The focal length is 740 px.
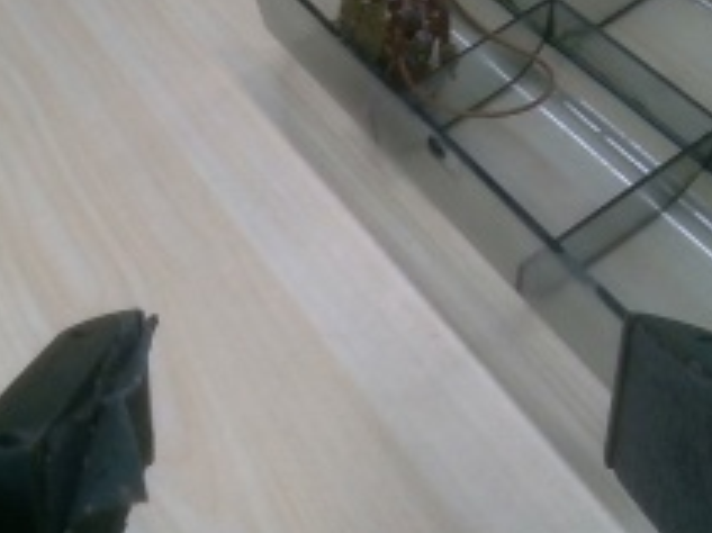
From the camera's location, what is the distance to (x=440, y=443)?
17.6 cm

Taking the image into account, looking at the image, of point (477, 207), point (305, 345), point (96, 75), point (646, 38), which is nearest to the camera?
point (477, 207)

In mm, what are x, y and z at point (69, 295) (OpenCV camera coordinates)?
(-84, 8, 209)

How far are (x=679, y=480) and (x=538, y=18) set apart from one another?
0.512 feet

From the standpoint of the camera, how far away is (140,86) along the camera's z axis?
0.25 m

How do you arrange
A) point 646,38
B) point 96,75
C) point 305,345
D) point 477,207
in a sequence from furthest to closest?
point 96,75
point 646,38
point 305,345
point 477,207

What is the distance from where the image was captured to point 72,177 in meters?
0.23

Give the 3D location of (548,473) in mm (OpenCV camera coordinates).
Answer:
(44, 48, 169)

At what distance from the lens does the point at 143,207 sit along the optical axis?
0.22 metres

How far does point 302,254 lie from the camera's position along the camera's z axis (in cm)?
20.6

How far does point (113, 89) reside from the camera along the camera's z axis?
24.7cm

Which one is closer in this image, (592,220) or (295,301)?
(592,220)

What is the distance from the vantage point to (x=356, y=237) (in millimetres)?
207

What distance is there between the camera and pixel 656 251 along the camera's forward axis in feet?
0.63

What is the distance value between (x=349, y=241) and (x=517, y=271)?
0.173 ft

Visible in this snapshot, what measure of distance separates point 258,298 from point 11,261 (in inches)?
3.17

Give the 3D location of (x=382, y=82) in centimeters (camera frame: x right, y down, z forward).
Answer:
(0.6, -4.3, 17.4)

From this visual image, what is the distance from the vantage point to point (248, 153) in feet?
0.74

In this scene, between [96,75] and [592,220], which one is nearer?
[592,220]

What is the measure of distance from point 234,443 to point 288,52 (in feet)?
0.41

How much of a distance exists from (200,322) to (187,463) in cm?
3.9

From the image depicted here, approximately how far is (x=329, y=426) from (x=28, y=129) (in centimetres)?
14.8

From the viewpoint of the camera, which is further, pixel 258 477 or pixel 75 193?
pixel 75 193
